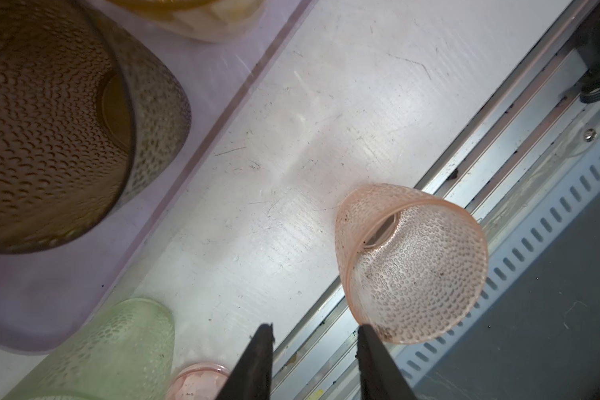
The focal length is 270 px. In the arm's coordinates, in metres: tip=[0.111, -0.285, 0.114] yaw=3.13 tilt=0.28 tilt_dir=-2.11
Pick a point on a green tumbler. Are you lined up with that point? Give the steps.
Green tumbler: pixel (96, 387)
Going straight down, the gripper lands at: (291, 229)
Error right in the picture ≈ -0.097 m
Error up in the picture ≈ -0.040 m
Picture right, in the arm's axes = (cos(yaw), sin(yaw)) = (cos(3.13), sin(3.13)) = (-1.000, 0.012)
Picture up, in the arm's axes = (-sin(yaw), cos(yaw)) = (-0.012, -1.000)
Move = error right × picture right + error up × picture up = -0.097 × (-1.000, 0.012) + (-0.040) × (-0.012, -1.000) = (0.097, 0.039) m
New position = tip + move = (0.111, -0.285) + (0.097, 0.039) = (0.208, -0.246) m
Distance to move = √(0.097² + 0.039²) = 0.105 m
Lined up (within 0.02 m)? 0.105 ≥ 0.02, so no
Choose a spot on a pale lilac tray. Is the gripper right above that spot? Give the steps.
Pale lilac tray: pixel (20, 301)
Going straight down, the gripper lands at: (291, 229)
Error right in the picture ≈ -0.183 m
Error up in the picture ≈ -0.037 m
Picture right, in the arm's axes = (cos(yaw), sin(yaw)) = (cos(3.13), sin(3.13)) = (-1.000, 0.012)
Picture up, in the arm's axes = (-sin(yaw), cos(yaw)) = (-0.012, -1.000)
Move = error right × picture right + error up × picture up = -0.183 × (-1.000, 0.012) + (-0.037) × (-0.012, -1.000) = (0.183, 0.035) m
New position = tip + move = (0.111, -0.285) + (0.183, 0.035) = (0.294, -0.250) m
Distance to move = √(0.183² + 0.035²) = 0.186 m
Lined up (within 0.02 m)? 0.186 ≥ 0.02, so no
